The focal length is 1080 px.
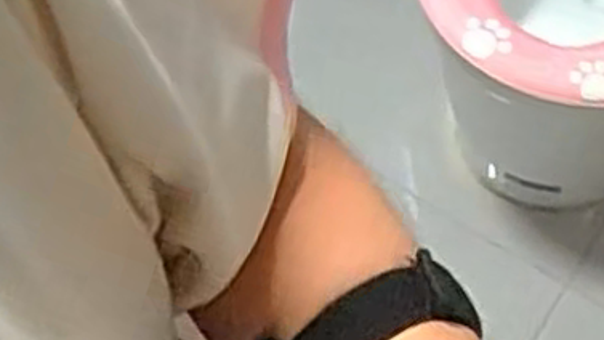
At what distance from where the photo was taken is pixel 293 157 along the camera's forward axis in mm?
369

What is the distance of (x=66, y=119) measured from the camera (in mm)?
248

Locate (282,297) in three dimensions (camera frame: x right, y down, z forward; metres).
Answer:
(-0.005, 0.039, 0.333)

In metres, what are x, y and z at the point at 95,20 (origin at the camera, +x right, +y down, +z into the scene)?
(-0.044, -0.032, 0.237)

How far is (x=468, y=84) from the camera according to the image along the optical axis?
1501 millimetres

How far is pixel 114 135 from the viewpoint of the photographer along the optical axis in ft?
0.854

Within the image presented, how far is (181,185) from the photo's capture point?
0.940 feet

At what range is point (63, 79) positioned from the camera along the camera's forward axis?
0.242m

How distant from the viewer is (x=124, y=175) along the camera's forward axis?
271 millimetres

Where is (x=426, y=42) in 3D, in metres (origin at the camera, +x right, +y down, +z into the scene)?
(0.179, -0.182, 1.523)

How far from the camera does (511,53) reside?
109.5cm

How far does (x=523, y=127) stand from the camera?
58.66 inches
